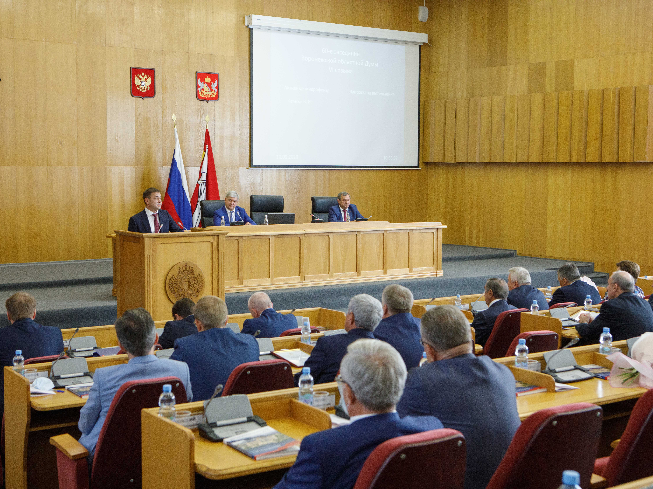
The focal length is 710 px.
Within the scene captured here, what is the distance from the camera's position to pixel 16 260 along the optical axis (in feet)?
30.0

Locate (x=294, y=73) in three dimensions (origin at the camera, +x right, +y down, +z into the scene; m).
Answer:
(-0.48, -2.59, 10.78)

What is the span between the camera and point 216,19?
1025 cm

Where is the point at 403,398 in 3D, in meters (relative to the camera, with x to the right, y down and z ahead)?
(0.26, 0.53, 2.44)

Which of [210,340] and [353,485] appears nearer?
[353,485]

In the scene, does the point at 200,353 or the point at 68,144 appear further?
the point at 68,144

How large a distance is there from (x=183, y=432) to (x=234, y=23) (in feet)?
29.5

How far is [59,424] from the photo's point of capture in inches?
139

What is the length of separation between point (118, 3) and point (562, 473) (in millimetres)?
9064

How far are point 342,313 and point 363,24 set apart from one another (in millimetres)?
7239

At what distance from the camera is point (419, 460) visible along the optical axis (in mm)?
1842

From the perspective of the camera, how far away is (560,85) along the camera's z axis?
10.6m

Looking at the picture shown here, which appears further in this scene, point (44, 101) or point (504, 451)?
point (44, 101)

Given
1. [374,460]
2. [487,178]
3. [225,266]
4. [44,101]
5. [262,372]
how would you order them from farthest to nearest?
1. [487,178]
2. [44,101]
3. [225,266]
4. [262,372]
5. [374,460]

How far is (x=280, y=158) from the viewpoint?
10.9 meters

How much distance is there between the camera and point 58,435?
10.8 ft

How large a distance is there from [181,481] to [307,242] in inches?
228

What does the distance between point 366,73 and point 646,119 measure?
4224 millimetres

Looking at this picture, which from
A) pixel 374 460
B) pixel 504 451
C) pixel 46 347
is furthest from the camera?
pixel 46 347

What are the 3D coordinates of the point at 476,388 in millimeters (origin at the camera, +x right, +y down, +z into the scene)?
(491, 472, 2335)

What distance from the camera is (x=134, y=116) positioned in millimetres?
9720

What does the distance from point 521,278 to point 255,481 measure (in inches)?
144

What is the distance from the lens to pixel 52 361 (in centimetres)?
379
